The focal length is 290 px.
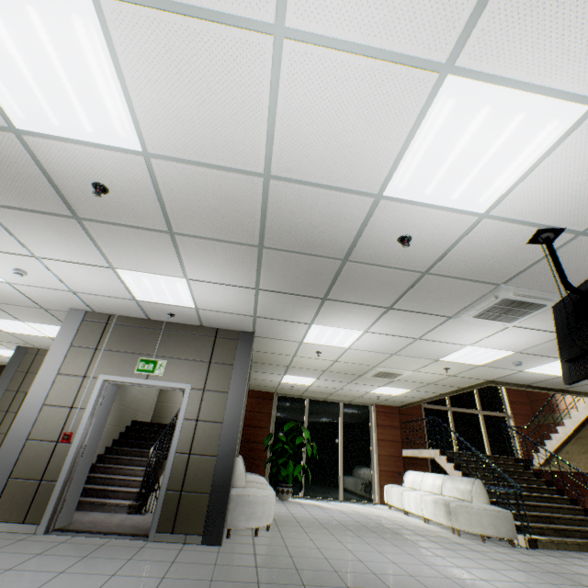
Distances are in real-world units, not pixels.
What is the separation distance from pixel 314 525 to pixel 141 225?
652cm

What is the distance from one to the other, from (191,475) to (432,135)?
17.6 feet

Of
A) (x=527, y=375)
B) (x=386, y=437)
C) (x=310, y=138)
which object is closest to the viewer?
(x=310, y=138)

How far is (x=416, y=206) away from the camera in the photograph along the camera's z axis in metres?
2.67

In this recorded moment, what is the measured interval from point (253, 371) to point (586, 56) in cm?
840

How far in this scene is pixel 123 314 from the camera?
5.56 m

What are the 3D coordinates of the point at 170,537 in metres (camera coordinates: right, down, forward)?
(-1.77, 3.47, 4.20)

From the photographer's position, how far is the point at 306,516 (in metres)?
6.87

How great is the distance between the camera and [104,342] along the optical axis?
5.32 m

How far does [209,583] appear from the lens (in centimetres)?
303

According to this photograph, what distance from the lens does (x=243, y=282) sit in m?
4.13

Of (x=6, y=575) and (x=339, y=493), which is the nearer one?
(x=6, y=575)

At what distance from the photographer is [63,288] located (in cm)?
476

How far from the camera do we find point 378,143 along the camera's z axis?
85.6 inches

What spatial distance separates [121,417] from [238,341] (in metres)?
4.82

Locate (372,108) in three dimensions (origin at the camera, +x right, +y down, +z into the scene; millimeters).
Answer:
(525, -1237, 1964)

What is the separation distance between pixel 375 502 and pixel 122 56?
12.7 meters

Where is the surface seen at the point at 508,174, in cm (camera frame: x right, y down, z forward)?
(168, -94, 230)

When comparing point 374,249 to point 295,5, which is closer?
point 295,5

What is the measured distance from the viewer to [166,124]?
2.18m

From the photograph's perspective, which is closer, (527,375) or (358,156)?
(358,156)

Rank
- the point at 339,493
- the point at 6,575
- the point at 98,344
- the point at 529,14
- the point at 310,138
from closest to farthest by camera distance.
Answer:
the point at 529,14 < the point at 310,138 < the point at 6,575 < the point at 98,344 < the point at 339,493

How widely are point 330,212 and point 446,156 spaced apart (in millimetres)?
1039
